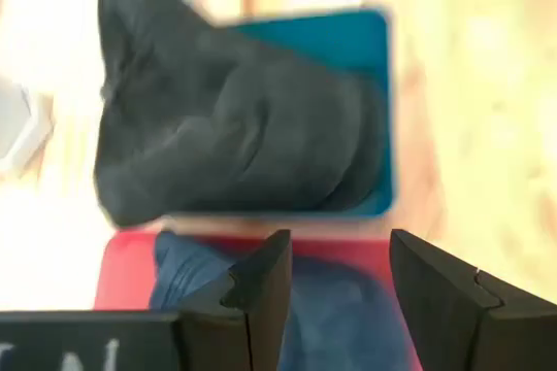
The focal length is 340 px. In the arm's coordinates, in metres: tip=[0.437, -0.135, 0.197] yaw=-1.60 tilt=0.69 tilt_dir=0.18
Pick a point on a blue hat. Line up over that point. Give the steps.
Blue hat: at (330, 299)
Spot straight below the gripper: (362, 278)
Error right in the image ≈ -0.024 m
Error up in the image ≈ -0.016 m
Image right, in the arm's axes = (cos(yaw), sin(yaw)) = (cos(-1.60), sin(-1.60)) = (-0.029, -1.000)
Image up, in the arm's axes = (-sin(yaw), cos(yaw)) = (1.000, -0.029)
Move = error right × image right + error up × image up = -0.024 × (-0.029, -1.000) + (-0.016) × (1.000, -0.029) = (-0.015, 0.024) m
Target = tip + move = (0.437, -0.135) + (-0.015, 0.024) = (0.422, -0.111) m
Length of the move = √((-0.015)² + 0.024²) = 0.028 m
Lined up to begin with (within 0.02 m)? 0.028 ≥ 0.02, so no
